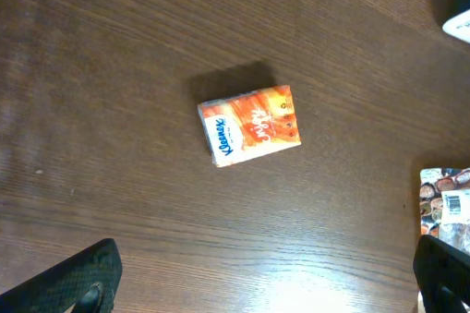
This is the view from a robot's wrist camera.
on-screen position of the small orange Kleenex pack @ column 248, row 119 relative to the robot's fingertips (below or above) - Above.
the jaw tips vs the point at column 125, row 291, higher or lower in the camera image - Higher.
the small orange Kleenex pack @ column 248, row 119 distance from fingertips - 15.6 centimeters.
